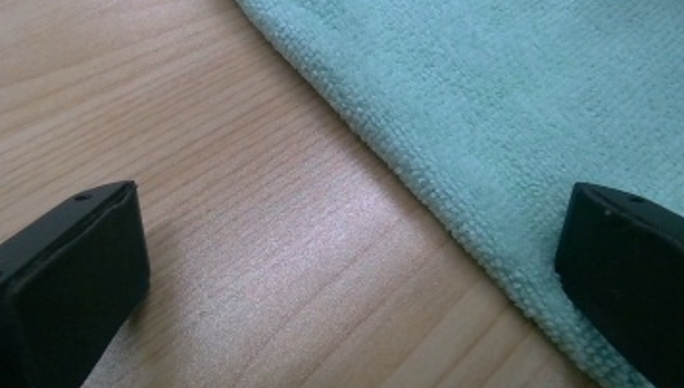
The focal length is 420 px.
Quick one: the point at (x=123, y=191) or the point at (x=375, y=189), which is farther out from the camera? point at (x=375, y=189)
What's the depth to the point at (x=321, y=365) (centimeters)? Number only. 8.8
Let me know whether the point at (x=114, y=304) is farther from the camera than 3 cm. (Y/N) Y
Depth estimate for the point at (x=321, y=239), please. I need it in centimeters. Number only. 9.9
